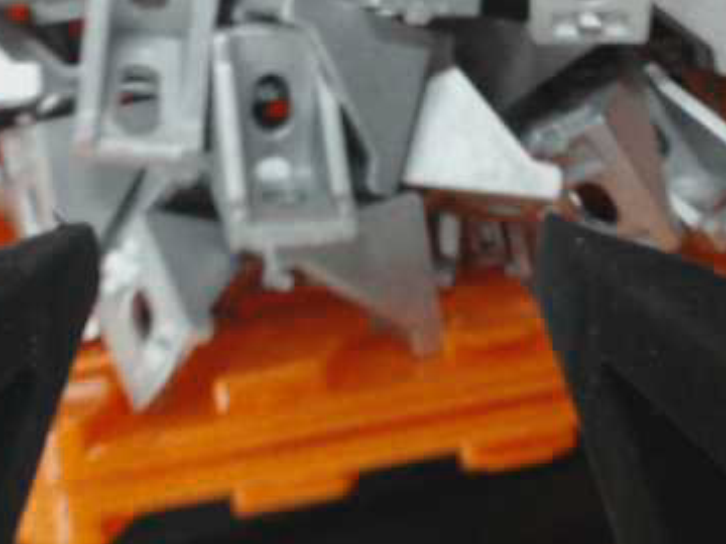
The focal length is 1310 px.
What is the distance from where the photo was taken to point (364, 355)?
0.705ft

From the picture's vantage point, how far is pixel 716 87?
0.248 m

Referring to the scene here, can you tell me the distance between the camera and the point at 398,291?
213 mm

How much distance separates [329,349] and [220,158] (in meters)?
0.036

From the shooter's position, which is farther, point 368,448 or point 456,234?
point 456,234

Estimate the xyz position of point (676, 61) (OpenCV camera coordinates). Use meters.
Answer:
(0.059, -0.040, 0.250)

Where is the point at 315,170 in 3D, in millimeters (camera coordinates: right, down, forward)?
(-7, -16, 207)

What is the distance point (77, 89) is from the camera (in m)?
0.212

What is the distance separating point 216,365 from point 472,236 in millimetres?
56

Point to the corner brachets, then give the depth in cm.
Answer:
(313, 89), 21.1 cm

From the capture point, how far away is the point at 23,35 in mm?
217

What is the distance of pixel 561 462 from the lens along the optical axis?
248 mm

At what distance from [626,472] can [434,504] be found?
0.362ft

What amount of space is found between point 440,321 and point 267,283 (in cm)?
3.2

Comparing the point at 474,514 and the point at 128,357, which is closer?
the point at 128,357

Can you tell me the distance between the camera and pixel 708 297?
118mm

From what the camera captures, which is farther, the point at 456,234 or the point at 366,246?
the point at 456,234

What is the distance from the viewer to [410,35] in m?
0.211
